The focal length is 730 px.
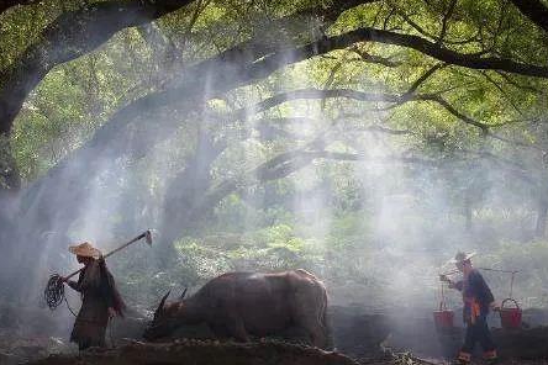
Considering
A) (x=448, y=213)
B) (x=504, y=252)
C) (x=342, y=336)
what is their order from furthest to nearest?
(x=448, y=213) > (x=504, y=252) > (x=342, y=336)

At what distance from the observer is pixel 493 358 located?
1201 centimetres

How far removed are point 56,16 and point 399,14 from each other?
7533 millimetres

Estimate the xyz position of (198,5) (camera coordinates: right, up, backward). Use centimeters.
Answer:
(-143, 333, -1361)

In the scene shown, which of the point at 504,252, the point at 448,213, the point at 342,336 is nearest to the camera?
the point at 342,336

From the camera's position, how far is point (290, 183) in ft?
173

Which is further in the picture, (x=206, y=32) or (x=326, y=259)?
(x=326, y=259)

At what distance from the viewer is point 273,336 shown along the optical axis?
41.6 ft

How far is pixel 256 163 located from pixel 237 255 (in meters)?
6.12

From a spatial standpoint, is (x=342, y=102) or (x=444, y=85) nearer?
(x=444, y=85)

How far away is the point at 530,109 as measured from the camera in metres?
21.5

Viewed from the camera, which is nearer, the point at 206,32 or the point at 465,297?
the point at 465,297

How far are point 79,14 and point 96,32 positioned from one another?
1.25 feet

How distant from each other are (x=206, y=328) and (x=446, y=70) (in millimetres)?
11417

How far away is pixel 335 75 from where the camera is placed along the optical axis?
22461 mm

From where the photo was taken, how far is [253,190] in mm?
49862

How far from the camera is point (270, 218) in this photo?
52.2m

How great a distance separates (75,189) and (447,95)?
40.0 feet

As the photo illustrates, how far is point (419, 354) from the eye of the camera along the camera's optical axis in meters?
13.2

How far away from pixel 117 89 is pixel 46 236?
6.51 metres

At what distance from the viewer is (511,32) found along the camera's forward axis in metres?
15.2

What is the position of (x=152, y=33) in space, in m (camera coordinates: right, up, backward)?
(-3.07, 3.75, -18.26)

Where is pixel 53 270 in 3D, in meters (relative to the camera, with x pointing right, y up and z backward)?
(-5.51, -2.21, -18.10)
